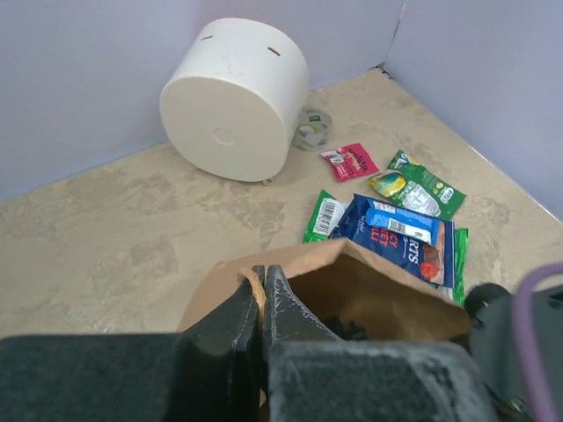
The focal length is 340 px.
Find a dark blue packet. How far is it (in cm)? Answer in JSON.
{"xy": [428, 263], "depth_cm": 56.6}
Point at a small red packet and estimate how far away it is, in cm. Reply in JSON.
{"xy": [350, 162], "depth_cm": 74.6}
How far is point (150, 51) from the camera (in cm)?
59.8
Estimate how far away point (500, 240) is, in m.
0.675
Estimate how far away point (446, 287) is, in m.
0.592
